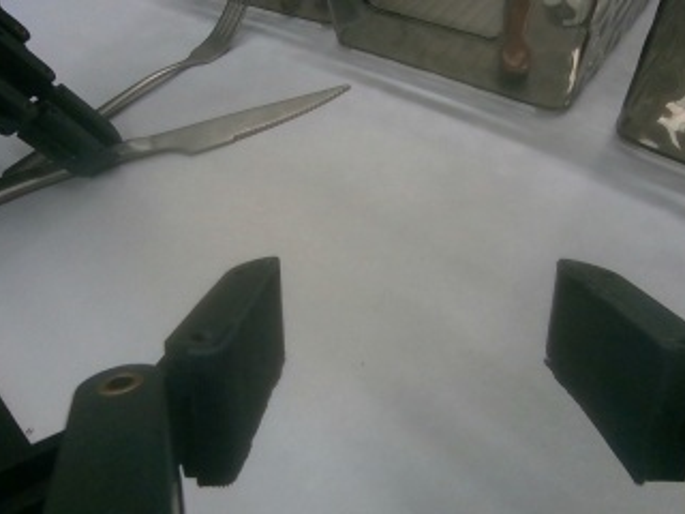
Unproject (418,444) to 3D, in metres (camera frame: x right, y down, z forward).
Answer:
(0.026, 0.064, 0.158)

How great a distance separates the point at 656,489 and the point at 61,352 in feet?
0.766

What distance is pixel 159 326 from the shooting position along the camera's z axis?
207 millimetres

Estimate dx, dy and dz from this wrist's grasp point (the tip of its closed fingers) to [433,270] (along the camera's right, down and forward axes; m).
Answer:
(0.022, -0.001, 0.081)

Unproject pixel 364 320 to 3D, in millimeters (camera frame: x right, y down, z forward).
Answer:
(9, 25, 187)

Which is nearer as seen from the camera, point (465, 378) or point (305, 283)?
point (465, 378)

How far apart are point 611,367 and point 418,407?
0.097m

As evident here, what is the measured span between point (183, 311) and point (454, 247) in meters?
0.122

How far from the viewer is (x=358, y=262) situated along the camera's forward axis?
0.203 meters

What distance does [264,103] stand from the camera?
276 mm

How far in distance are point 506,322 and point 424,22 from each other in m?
0.156

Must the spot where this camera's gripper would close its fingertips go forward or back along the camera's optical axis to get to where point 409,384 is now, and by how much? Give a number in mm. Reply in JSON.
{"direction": "forward", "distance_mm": 58}

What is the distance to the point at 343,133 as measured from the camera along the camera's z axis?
0.814 feet

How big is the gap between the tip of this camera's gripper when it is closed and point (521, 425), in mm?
79

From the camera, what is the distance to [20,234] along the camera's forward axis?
0.258 m

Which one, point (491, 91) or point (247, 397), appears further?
point (491, 91)

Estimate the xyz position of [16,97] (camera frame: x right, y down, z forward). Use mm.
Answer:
(-151, -74, 226)

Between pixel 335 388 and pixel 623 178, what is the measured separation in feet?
0.502

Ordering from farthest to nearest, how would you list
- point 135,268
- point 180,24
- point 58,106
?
1. point 180,24
2. point 58,106
3. point 135,268

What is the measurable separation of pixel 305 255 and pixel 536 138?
12.4 cm

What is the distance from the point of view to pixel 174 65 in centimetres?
31.5

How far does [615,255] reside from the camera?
7.00 inches

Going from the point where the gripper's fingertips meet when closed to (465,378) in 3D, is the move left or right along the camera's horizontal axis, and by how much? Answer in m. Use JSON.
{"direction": "right", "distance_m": 0.028}

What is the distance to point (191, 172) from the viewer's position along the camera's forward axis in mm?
257

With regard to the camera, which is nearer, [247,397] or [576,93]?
[247,397]

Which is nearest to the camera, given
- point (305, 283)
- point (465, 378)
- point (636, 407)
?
point (636, 407)

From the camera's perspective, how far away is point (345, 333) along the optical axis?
186 millimetres
